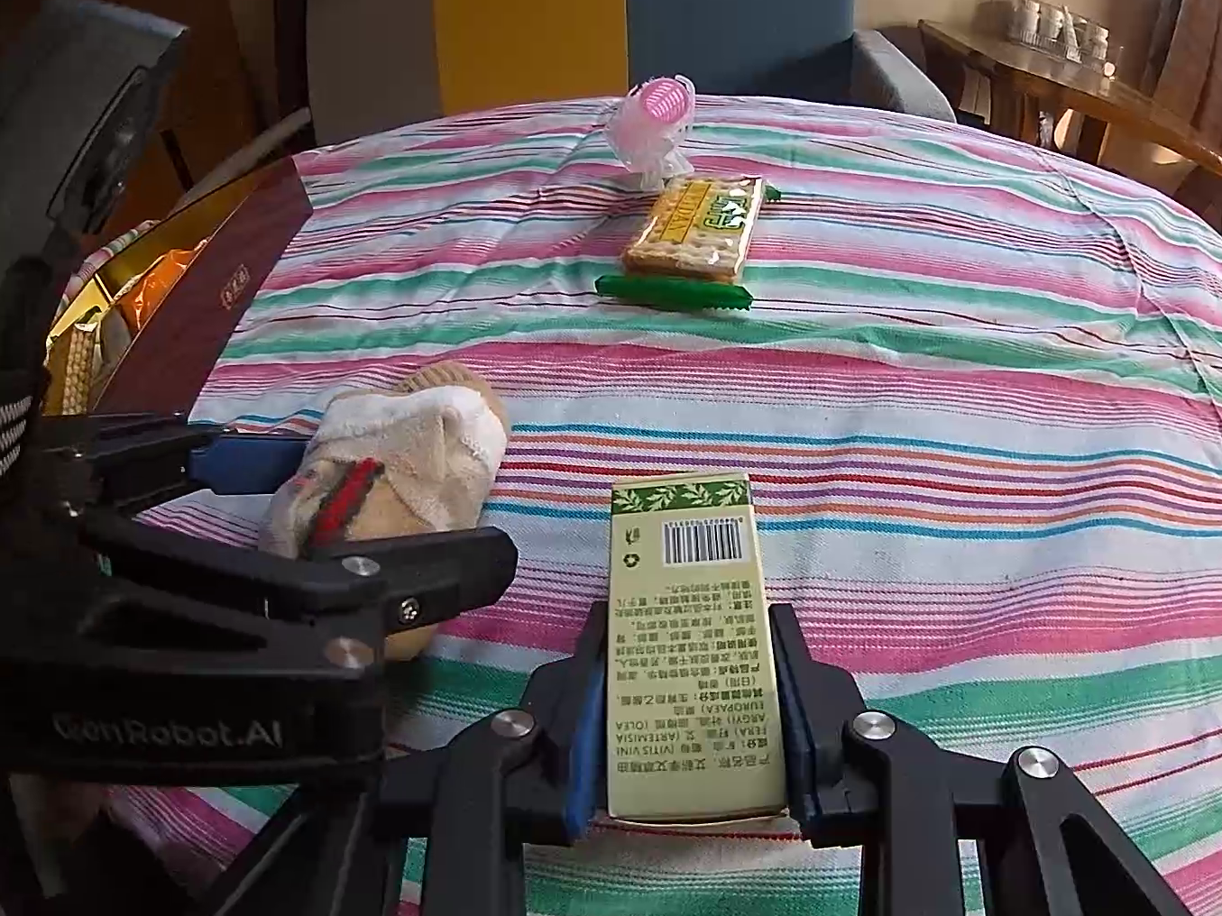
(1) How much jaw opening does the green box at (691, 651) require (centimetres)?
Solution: Approximately 2.9cm
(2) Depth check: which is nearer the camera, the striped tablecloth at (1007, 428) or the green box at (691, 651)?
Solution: The green box
